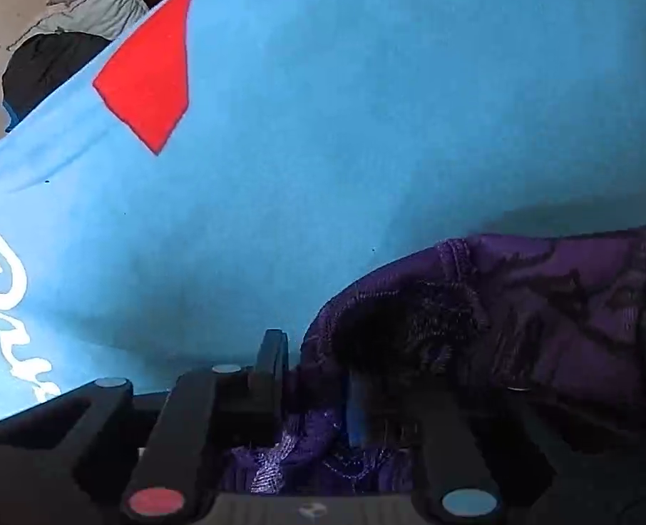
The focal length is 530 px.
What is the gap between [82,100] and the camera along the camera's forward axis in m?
0.214

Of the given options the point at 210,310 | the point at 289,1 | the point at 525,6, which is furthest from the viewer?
the point at 210,310

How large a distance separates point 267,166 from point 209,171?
0.082 feet

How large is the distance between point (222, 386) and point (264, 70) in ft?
0.396

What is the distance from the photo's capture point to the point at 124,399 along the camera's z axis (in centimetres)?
8.4

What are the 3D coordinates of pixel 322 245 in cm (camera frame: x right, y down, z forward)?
(0.0, -0.6, 19.0)

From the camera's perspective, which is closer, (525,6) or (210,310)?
(525,6)

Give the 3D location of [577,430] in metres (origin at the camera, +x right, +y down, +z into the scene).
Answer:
(0.040, 0.027, 0.074)

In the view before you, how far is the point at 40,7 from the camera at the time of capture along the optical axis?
1578 mm

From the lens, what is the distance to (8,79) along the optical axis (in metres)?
1.232

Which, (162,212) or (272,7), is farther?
(162,212)

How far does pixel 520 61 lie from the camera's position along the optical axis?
14.5 centimetres

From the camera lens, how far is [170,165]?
202 mm

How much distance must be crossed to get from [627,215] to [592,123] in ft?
0.103

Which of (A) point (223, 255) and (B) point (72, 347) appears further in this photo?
(B) point (72, 347)

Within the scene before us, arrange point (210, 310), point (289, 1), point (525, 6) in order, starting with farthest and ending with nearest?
point (210, 310) → point (289, 1) → point (525, 6)

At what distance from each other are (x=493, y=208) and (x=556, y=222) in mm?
21

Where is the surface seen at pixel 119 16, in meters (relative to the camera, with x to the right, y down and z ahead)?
(-0.515, -0.614, 1.167)

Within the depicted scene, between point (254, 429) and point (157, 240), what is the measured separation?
142mm

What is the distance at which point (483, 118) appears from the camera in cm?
15.5

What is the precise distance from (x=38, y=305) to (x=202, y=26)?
17.8cm

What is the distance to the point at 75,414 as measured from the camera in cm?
7.9

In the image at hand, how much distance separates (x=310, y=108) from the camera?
17.4cm
